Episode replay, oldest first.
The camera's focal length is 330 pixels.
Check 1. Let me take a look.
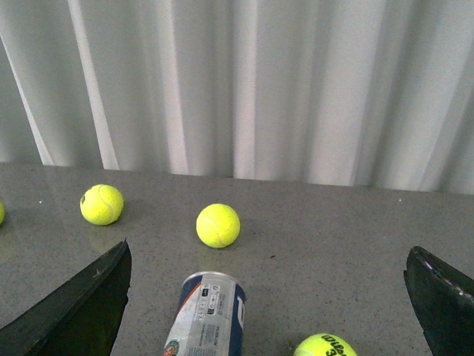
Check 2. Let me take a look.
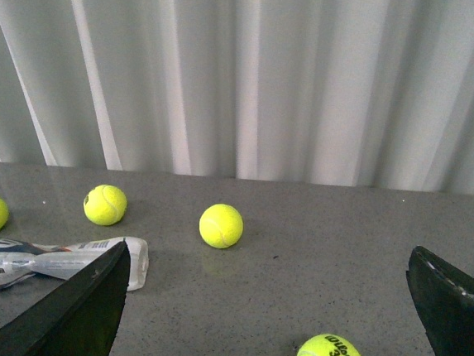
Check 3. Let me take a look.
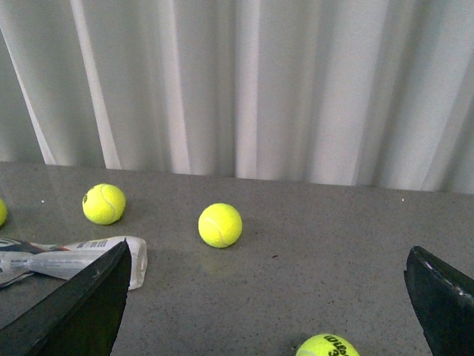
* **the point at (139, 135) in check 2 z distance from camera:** 711 mm
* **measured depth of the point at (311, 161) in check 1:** 675 mm
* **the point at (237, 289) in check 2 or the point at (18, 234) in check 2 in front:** the point at (237, 289) in check 2
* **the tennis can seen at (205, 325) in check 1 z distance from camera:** 321 mm
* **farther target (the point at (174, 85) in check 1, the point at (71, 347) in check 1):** the point at (174, 85) in check 1
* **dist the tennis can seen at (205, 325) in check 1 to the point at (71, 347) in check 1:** 271 mm
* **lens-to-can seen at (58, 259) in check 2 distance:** 398 mm
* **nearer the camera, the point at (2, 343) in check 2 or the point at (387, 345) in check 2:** the point at (2, 343) in check 2
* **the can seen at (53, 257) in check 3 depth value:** 399 mm
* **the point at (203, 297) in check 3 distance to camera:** 433 mm
